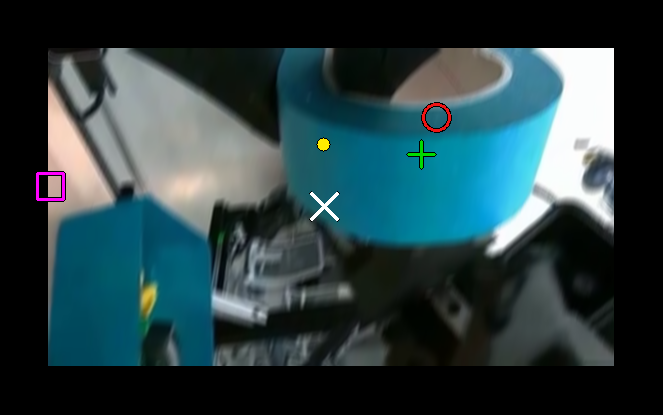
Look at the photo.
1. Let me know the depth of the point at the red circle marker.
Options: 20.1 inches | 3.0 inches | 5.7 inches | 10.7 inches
3.0 inches
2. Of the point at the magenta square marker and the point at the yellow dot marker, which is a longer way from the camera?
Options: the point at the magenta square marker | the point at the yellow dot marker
the point at the magenta square marker
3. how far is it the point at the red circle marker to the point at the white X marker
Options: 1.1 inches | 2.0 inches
1.1 inches
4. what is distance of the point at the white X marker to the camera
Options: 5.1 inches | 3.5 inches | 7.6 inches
3.5 inches
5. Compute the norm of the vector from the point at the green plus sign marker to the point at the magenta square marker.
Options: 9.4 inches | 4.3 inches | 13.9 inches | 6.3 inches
13.9 inches
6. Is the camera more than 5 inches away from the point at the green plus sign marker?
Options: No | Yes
No
